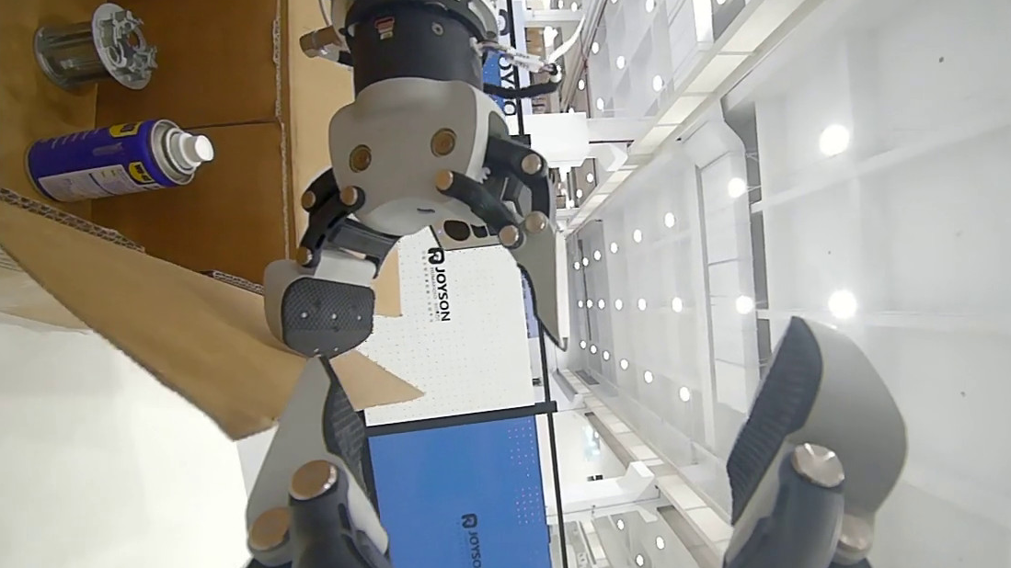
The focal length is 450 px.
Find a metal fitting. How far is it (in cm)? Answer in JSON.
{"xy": [96, 44], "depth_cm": 27.8}
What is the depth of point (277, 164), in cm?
34.3
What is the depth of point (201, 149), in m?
0.293
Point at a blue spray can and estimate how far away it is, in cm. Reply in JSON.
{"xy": [110, 160], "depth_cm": 27.6}
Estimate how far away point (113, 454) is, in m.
0.346
